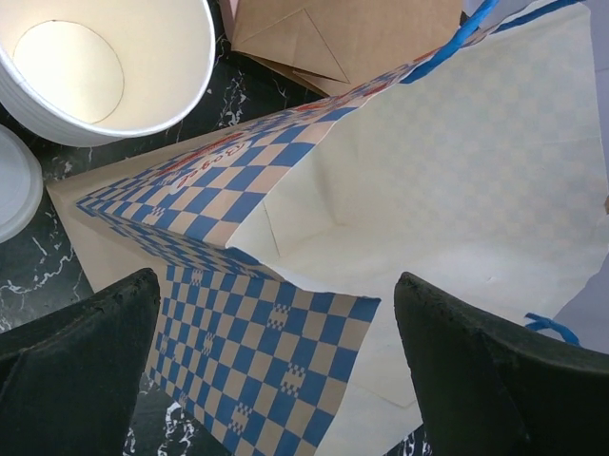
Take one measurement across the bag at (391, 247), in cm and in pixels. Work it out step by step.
Physical size ≈ 32.1 cm
Endpoints: (152, 364), (601, 146)
Apparent size = √((601 - 152)² + (364 - 146)²) = 499 px
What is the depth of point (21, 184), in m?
0.275
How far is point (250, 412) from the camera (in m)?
0.175
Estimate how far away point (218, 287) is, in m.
0.228
